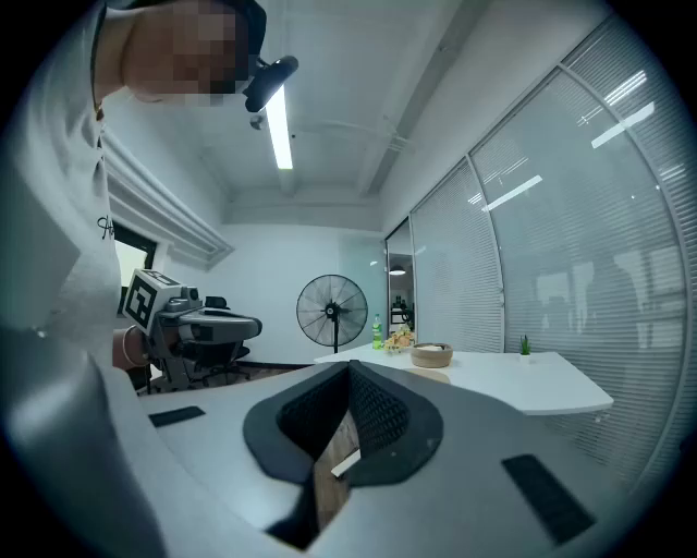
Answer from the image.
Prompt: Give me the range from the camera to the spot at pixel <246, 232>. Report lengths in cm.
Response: 263.2

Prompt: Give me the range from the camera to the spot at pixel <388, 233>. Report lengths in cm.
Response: 281.9

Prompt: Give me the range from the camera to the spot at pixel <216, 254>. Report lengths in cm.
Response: 246.9

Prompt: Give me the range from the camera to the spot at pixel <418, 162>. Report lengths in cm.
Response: 182.6

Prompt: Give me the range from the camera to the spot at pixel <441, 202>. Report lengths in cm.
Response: 151.9

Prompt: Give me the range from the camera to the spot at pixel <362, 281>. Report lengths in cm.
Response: 281.6

